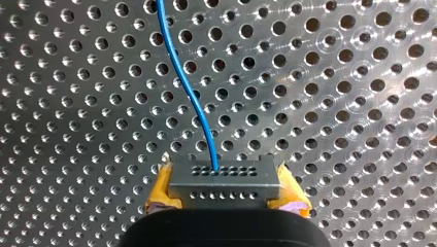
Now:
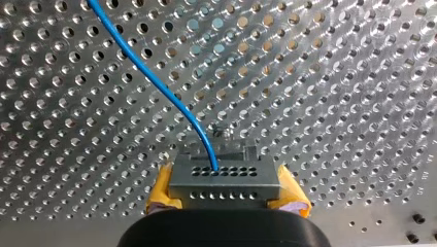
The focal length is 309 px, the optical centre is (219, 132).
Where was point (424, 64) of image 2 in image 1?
out of view
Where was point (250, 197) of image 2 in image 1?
moved
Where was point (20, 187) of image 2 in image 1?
out of view
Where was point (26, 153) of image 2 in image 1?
out of view
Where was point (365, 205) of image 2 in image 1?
out of view
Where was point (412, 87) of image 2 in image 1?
out of view
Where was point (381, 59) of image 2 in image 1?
out of view
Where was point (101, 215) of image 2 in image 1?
out of view
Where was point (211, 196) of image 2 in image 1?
moved
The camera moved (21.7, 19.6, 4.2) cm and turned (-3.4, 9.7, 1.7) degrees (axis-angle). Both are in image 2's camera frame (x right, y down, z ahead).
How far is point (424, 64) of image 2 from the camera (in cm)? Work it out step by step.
In image 1: out of view, so can't triangulate
Depth ≈ 26.5 cm
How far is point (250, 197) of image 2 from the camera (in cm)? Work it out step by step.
In image 1: it moved, so can't triangulate
Depth ≈ 11.7 cm
